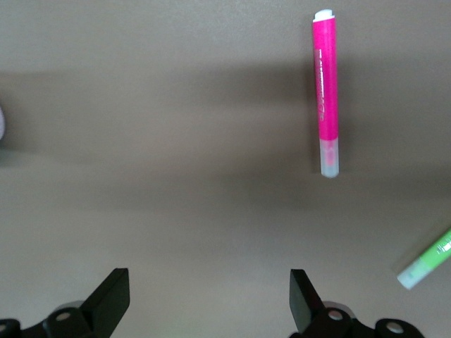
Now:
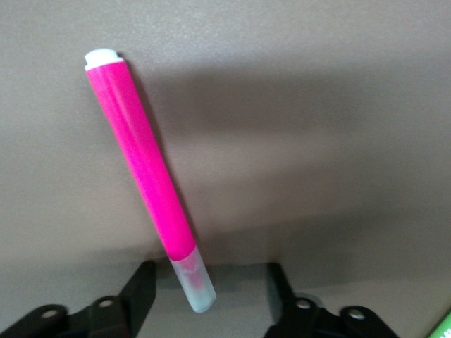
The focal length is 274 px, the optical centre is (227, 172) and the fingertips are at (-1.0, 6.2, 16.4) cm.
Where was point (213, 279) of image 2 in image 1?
[339, 162]
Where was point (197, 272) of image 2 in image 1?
[333, 152]
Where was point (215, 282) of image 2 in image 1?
[339, 163]
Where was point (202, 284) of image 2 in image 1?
[334, 161]
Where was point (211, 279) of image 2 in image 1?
[339, 161]
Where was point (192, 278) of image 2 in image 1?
[329, 156]
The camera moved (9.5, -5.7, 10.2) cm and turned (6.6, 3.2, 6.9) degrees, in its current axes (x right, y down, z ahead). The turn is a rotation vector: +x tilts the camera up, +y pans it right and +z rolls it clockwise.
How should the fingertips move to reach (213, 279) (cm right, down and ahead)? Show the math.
Same point in image 1: (339, 162)
Lens distortion: small
Without the rotation = (339, 162) rotated by (-6.6, -3.2, -6.9) degrees = (321, 181)
Shift in x = 321 − 213 = 108 px
Pixels from centre = 321 − 227 = 94 px
Depth = (focal length × move right − pixels from centre × move ahead) / shift = (274 × 9.5 − 94 × 10.2) / 108 = (2603 − 958.8) / 108 = 1644.2 / 108 = 15.2 cm
Right of the camera = (x − centre x) × depth / focal length = (213 − 227) × 15.2 / 274 = -0.8 cm
Down from the camera = (y − centre y) × depth / focal length = (279 − 172) × 15.2 / 274 = 5.9 cm
Offset = (right, down, depth) − fingertips = (-0.8, 5.9, 15.2) − (-1.0, 6.2, 16.4) = (0.2, -0.3, -1.2) cm
Between the fingers? yes
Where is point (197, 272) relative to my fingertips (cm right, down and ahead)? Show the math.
Same point in image 1: (333, 152)
Lens distortion: small
Without the rotation = (333, 152) rotated by (-6.6, -3.2, -6.9) degrees = (314, 172)
Shift in x = 314 − 197 = 117 px
Pixels from centre = 314 − 227 = 87 px
Depth = (focal length × move right − pixels from centre × move ahead) / shift = (274 × 9.5 − 87 × 10.2) / 117 = (2603 − 887.4) / 117 = 1715.6 / 117 = 14.7 cm
Right of the camera = (x − centre x) × depth / focal length = (197 − 227) × 14.7 / 274 = -1.6 cm
Down from the camera = (y − centre y) × depth / focal length = (272 − 172) × 14.7 / 274 = 5.4 cm
Offset = (right, down, depth) − fingertips = (-1.6, 5.4, 14.7) − (-1.0, 6.2, 16.4) = (-0.6, -0.8, -1.7) cm
Between the fingers? maybe
